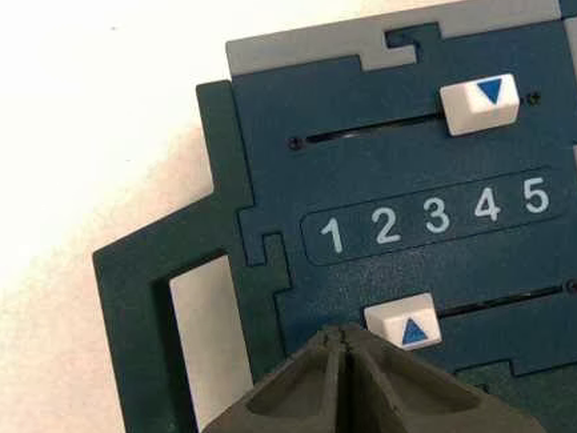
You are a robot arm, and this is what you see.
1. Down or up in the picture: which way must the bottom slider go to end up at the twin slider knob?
up
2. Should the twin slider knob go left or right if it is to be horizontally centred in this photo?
left
